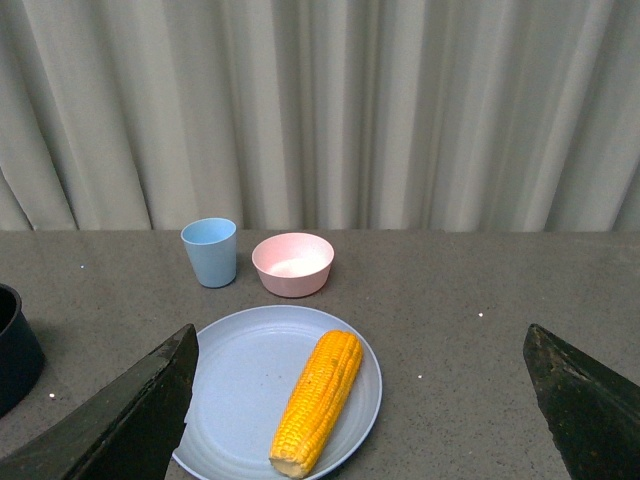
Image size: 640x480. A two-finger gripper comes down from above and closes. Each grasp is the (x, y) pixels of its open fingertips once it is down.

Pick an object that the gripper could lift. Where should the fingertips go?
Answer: [[179, 253], [242, 242]]

